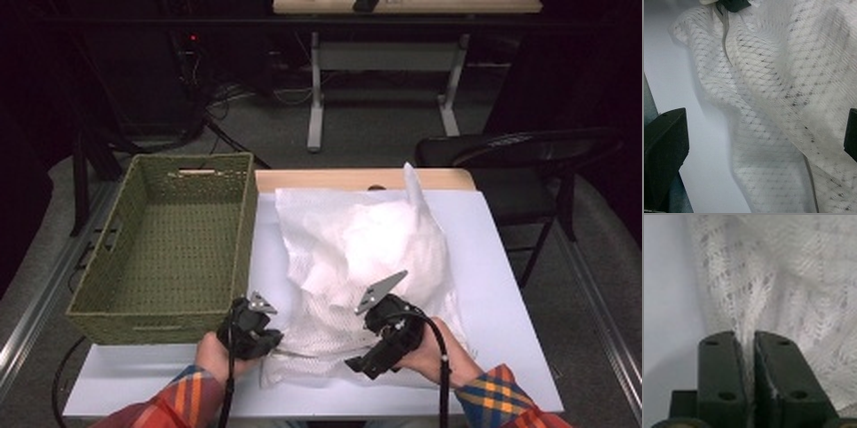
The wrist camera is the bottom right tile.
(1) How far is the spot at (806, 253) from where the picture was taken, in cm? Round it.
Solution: ~12 cm
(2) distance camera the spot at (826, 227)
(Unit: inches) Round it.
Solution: ~5 in
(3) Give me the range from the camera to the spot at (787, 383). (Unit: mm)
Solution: ~80 mm
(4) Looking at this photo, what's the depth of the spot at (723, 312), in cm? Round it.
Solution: ~11 cm
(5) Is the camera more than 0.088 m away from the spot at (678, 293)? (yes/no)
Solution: Yes
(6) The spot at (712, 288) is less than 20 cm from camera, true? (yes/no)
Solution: Yes
